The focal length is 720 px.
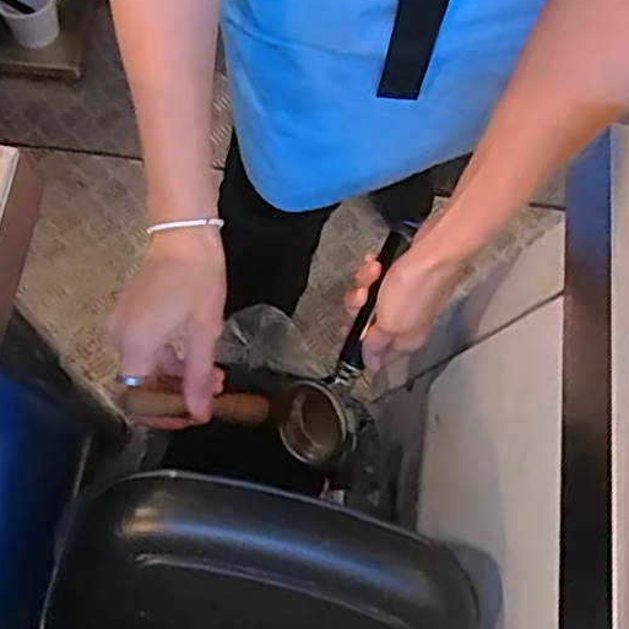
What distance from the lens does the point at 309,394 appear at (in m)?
0.628

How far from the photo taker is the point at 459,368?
59.8cm

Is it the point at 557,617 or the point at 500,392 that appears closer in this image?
the point at 557,617

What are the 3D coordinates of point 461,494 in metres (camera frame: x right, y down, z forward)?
(0.099, 0.124, 0.543)

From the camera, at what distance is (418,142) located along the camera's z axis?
642 millimetres

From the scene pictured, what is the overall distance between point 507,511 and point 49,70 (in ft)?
3.501

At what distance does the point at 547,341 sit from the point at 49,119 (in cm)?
102.4

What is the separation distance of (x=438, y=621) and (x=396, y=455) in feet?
1.053

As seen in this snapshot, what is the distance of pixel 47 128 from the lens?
46.41 inches

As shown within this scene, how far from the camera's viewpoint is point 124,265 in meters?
1.142

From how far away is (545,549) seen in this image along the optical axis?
1.268 ft

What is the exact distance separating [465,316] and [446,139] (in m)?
0.156

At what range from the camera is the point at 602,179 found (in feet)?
1.245

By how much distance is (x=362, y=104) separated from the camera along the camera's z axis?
1.944 ft

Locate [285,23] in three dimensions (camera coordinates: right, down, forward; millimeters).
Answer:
(-23, -219, 528)

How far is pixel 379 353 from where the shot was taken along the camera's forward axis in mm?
584

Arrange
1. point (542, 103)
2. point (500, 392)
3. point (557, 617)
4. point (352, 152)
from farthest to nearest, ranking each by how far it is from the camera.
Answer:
point (352, 152), point (500, 392), point (542, 103), point (557, 617)

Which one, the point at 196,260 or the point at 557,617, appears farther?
the point at 196,260

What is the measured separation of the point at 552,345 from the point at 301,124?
28.8 centimetres

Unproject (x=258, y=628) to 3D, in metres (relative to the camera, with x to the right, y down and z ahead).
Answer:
(-0.074, 0.376, 0.911)

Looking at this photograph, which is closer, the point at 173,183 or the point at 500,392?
the point at 173,183

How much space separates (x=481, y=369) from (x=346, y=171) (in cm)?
21.2

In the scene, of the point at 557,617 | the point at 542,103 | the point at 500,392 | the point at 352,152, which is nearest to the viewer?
the point at 557,617
